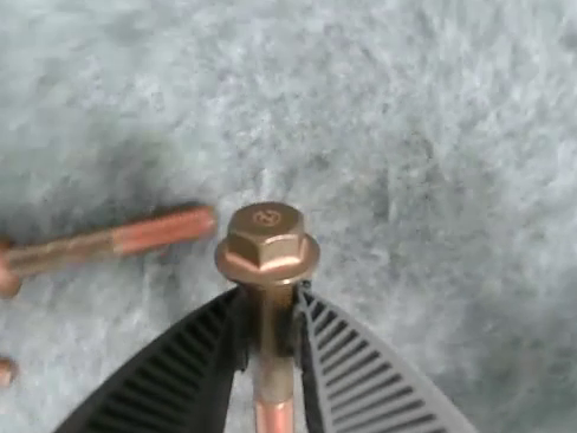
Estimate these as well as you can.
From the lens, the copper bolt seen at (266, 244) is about 4.1 inches away.
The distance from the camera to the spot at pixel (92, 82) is 6.0 inches.
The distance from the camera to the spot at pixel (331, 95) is 6.0 inches.
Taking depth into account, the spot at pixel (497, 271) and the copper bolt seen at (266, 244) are 3.7 inches apart.
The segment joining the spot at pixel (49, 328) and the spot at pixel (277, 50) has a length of 4.5 inches.
